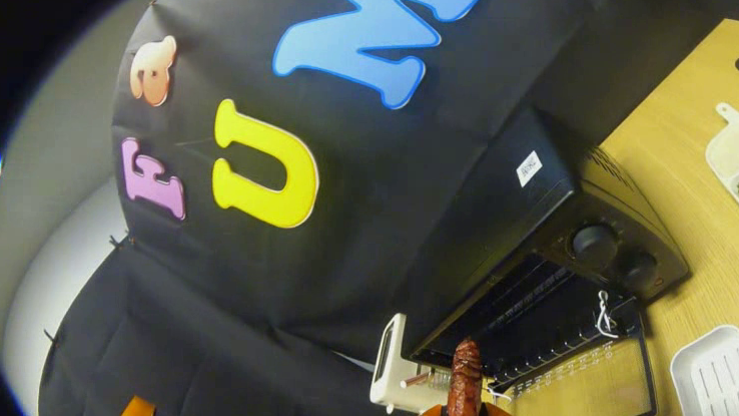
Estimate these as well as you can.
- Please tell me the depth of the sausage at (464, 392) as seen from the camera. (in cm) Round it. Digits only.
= 9
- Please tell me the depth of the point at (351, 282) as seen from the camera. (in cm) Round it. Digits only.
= 80
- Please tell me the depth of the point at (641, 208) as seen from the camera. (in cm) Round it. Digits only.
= 21
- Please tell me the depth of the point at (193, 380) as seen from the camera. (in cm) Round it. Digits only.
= 94
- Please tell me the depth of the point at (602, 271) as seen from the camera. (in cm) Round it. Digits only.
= 22
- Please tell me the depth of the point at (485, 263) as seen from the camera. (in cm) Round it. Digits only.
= 27
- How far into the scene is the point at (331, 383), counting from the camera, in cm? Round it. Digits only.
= 94
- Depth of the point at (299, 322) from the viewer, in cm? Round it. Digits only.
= 98
